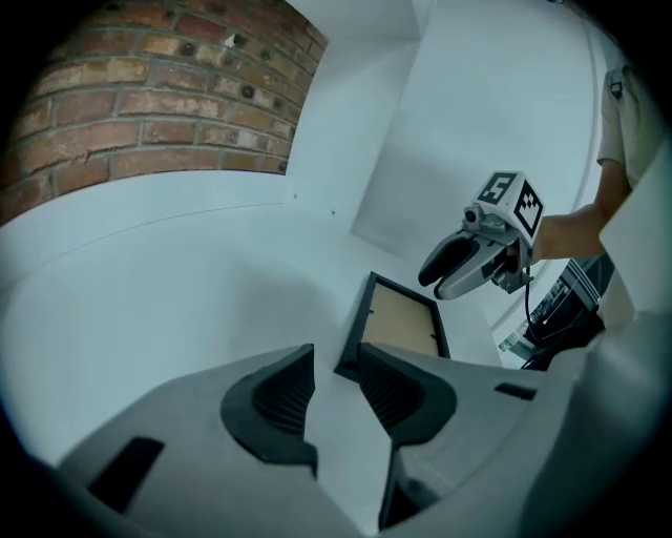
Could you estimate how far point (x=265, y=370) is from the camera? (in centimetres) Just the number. 6.7
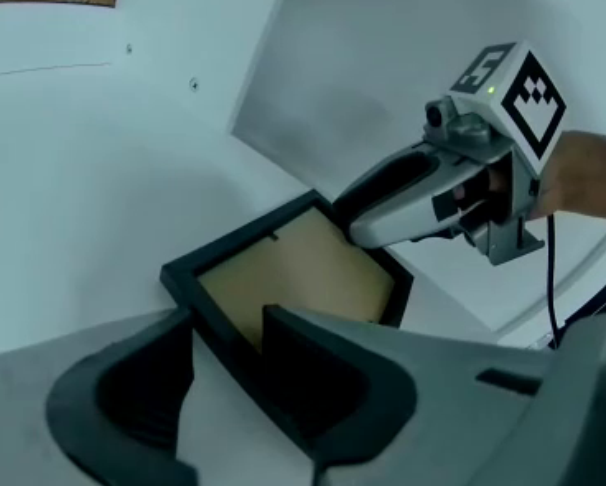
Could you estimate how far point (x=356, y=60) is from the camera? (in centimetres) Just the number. 40.7
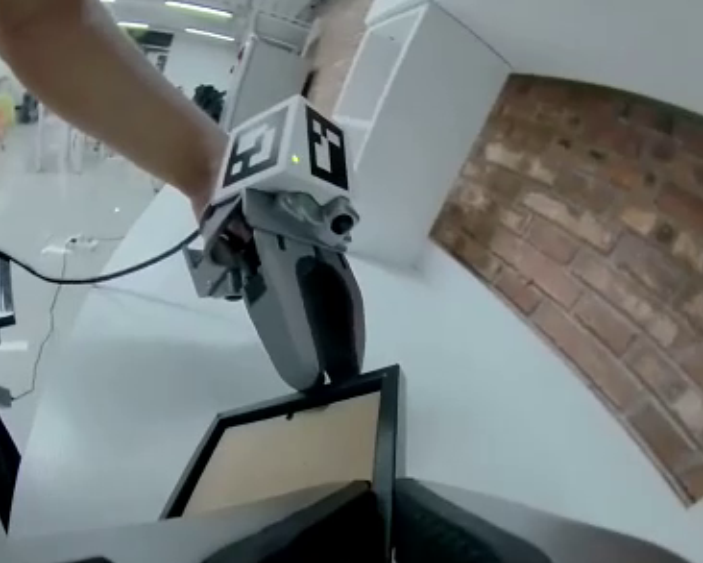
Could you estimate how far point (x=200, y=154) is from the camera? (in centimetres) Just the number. 23.4
